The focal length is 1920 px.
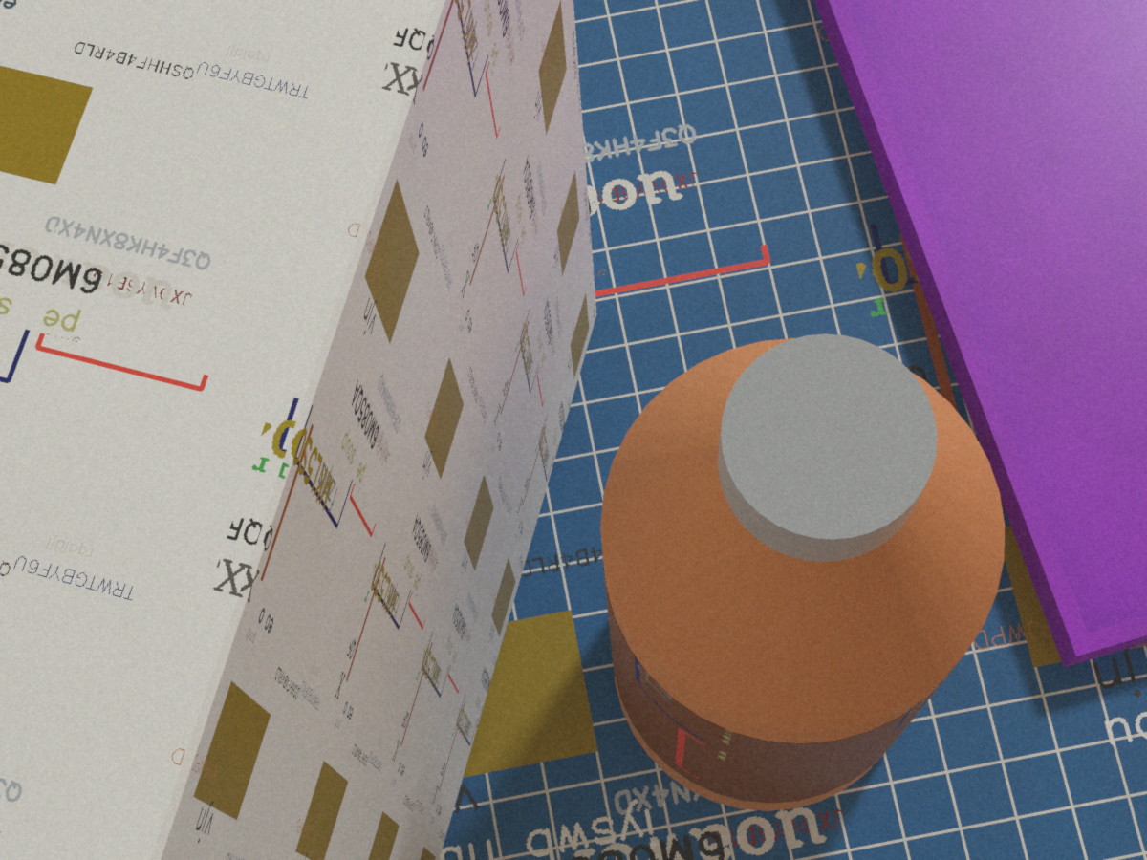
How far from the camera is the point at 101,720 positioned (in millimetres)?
202

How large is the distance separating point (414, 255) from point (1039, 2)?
27.2 centimetres

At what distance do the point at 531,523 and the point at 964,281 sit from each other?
116 millimetres

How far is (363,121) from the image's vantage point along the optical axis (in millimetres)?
222

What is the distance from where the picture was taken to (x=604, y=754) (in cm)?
41.9

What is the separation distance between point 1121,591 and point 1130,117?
116 mm

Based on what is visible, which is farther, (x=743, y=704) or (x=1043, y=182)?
(x=1043, y=182)

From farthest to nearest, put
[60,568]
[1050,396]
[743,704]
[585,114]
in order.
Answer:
[585,114] > [1050,396] > [743,704] > [60,568]

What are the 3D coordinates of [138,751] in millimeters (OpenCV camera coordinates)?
(-46, 34, 201)

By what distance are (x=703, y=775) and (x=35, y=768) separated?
0.20 meters

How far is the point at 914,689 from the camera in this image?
30.4 cm

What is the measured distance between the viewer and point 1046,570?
41.4cm

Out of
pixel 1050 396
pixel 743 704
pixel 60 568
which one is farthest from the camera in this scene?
pixel 1050 396

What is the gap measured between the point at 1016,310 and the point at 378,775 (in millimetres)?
205

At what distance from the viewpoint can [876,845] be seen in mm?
411

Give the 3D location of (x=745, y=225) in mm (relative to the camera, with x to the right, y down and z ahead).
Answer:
(41, -48, 456)

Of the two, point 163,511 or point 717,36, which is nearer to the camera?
point 163,511

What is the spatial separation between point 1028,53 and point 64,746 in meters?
0.33

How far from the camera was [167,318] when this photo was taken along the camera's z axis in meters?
0.22

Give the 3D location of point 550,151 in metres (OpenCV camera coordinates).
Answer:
(-0.004, -0.048, 0.328)

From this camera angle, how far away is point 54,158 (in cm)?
22.2

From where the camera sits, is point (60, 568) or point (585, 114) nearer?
point (60, 568)

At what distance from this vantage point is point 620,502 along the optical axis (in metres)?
0.31
